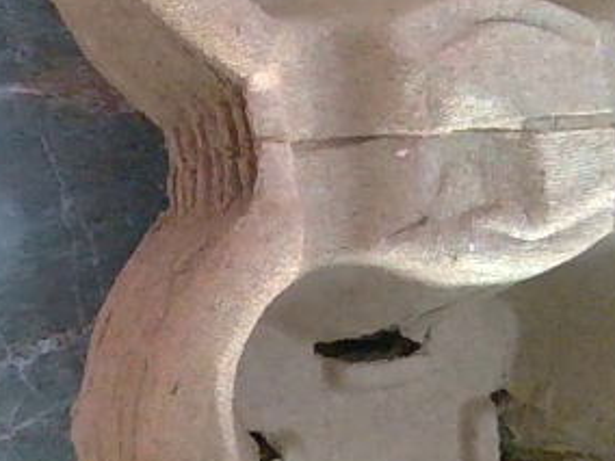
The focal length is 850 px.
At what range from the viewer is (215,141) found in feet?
0.330

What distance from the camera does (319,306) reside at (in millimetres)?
115

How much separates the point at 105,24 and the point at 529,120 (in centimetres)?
5.4

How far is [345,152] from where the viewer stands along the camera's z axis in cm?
9.7

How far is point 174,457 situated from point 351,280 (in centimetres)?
3.1

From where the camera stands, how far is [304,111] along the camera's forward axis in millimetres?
95

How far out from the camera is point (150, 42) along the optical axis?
0.324 ft

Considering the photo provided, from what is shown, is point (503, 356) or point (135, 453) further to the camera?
point (503, 356)

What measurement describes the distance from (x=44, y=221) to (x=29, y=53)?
32 millimetres

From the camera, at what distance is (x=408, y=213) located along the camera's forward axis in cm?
10.1

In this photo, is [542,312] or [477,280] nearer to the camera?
[477,280]

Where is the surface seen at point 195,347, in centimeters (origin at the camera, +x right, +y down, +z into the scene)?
(-1.2, 1.2, 8.8)

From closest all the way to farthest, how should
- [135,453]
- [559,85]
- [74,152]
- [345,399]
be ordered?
1. [135,453]
2. [559,85]
3. [345,399]
4. [74,152]

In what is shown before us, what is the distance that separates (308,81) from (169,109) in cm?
2.0

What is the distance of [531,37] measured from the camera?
0.361 ft

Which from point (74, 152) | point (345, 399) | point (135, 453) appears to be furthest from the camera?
point (74, 152)

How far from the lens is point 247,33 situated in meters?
0.095

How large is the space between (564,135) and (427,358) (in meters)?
0.048

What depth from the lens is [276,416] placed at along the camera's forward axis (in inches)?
5.14

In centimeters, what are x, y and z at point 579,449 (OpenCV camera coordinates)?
(4.3, 3.5, 14.5)

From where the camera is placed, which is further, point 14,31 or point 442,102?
point 14,31

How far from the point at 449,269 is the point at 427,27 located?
29 millimetres

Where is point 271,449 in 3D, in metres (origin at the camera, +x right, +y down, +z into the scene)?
(-0.006, 0.033, 0.130)
